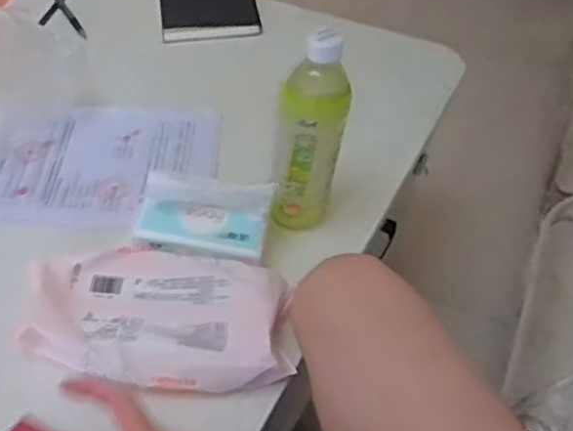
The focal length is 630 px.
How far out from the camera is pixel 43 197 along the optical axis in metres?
0.719

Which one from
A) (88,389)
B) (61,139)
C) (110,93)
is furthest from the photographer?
(110,93)

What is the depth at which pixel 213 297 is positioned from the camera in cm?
59.6

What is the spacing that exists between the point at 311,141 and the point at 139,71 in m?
0.385

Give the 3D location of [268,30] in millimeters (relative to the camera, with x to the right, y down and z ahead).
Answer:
(-38, -262, 983)

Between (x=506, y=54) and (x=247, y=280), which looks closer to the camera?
(x=247, y=280)

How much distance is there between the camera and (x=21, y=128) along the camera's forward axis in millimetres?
772

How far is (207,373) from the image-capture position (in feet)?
1.838

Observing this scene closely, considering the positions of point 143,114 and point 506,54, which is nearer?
point 143,114

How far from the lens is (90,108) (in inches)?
32.17

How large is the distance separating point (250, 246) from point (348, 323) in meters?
0.144

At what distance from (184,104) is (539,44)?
1.563 m

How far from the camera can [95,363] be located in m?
0.550

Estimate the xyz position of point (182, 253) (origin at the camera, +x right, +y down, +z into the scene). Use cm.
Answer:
(-10.9, 3.9, 63.3)

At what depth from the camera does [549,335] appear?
69.4 cm

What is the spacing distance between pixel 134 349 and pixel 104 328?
35mm

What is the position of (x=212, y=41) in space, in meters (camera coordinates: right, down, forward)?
(-0.117, -0.246, 0.957)

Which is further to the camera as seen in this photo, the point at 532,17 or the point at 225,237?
the point at 532,17

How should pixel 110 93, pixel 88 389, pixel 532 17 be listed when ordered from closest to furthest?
pixel 88 389
pixel 110 93
pixel 532 17

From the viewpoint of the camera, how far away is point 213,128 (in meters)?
0.836

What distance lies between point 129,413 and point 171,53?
680 millimetres

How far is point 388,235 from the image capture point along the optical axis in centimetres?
98.0

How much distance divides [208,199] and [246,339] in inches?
6.30
